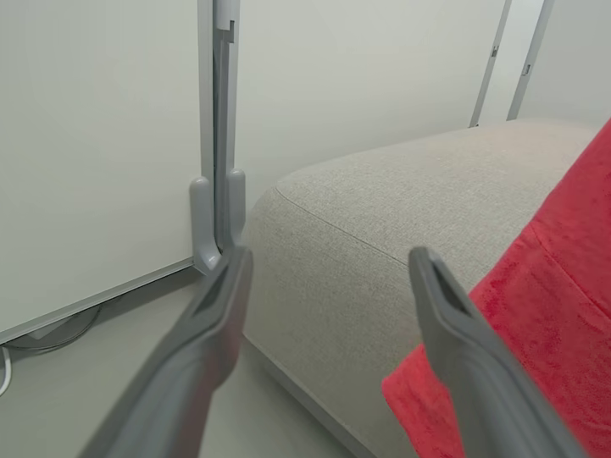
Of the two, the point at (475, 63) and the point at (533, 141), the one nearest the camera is the point at (533, 141).
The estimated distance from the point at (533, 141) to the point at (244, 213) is 0.57 metres.
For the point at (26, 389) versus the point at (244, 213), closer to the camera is the point at (26, 389).
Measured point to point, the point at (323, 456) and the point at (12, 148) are 0.57 metres apart.
